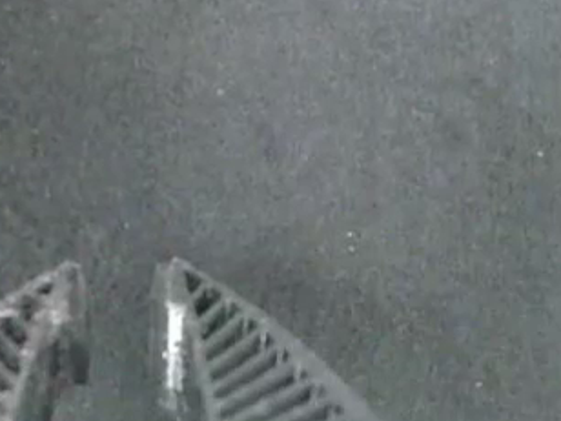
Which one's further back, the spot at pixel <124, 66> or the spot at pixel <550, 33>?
The spot at pixel <550, 33>

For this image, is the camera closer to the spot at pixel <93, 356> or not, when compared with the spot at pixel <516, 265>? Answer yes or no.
Yes

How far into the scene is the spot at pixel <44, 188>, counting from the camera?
6 in

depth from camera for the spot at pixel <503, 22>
8 in

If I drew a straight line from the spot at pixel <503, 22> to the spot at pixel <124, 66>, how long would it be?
4 in

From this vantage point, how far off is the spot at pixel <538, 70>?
8 in

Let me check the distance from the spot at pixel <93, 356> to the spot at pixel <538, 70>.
5 in

